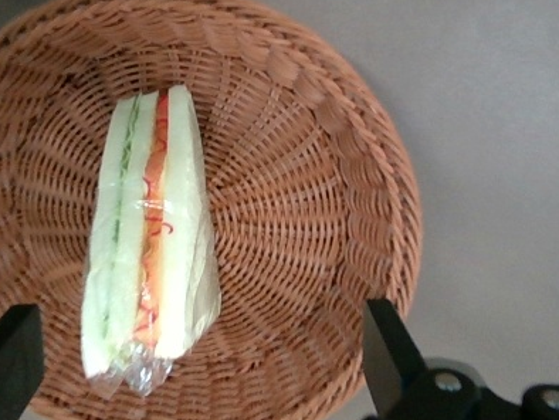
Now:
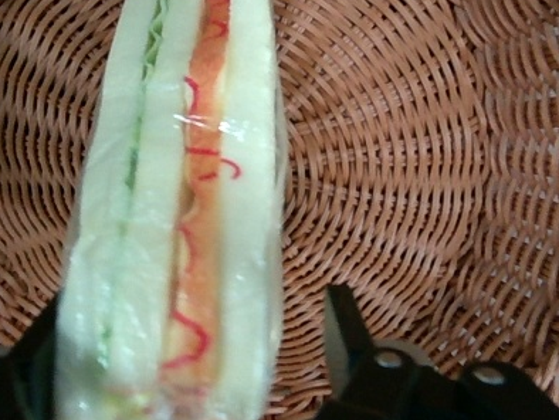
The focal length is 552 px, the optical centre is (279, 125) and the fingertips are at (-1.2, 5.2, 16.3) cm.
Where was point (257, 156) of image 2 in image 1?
[181, 220]
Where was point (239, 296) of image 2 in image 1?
[172, 296]
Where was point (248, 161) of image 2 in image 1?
[177, 223]
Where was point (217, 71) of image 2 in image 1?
[160, 173]
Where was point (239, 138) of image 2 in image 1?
[171, 211]
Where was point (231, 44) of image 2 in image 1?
[168, 156]
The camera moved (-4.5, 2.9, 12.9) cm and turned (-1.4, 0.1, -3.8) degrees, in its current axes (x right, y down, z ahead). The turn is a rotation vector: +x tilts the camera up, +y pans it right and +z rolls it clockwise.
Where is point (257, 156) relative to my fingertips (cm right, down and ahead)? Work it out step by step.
Same point in image 1: (181, 220)
Lens distortion: small
Corrected for the turn = (181, 220) rotated by (1.4, -0.1, 3.8) degrees = (175, 200)
Parallax in x = 175 - 257 = -82 px
Pixels from centre = 175 - 279 = -104 px
Depth = (focal length * move right - pixels from centre * move ahead) / parallax = (552 * (-4.5) - (-104) * 12.9) / (-82) = (-2484 - (-1341.6)) / (-82) = -1142.4 / (-82) = 13.9 cm
Right of the camera = (x - centre x) * depth / focal length = (257 - 279) * 13.9 / 552 = -0.6 cm
Down from the camera = (y - centre y) * depth / focal length = (156 - 125) * 13.9 / 552 = 0.8 cm
Offset = (right, down, depth) - fingertips = (-0.6, 0.8, 13.9) - (-1.2, 5.2, 16.3) = (0.6, -4.4, -2.4) cm
Between the fingers? no
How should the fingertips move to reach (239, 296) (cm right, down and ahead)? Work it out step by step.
Same point in image 1: (172, 296)
Lens distortion: small
Corrected for the turn = (172, 296) rotated by (1.4, -0.1, 3.8) degrees = (161, 274)
Parallax in x = 161 - 239 = -78 px
Pixels from centre = 161 - 279 = -118 px
Depth = (focal length * move right - pixels from centre * move ahead) / parallax = (552 * (-4.5) - (-118) * 12.9) / (-78) = (-2484 - (-1522.2)) / (-78) = -961.8 / (-78) = 12.3 cm
Right of the camera = (x - centre x) * depth / focal length = (239 - 279) * 12.3 / 552 = -0.9 cm
Down from the camera = (y - centre y) * depth / focal length = (296 - 125) * 12.3 / 552 = 3.8 cm
Offset = (right, down, depth) - fingertips = (-0.9, 3.8, 12.3) - (-1.2, 5.2, 16.3) = (0.3, -1.4, -4.0) cm
Between the fingers? no
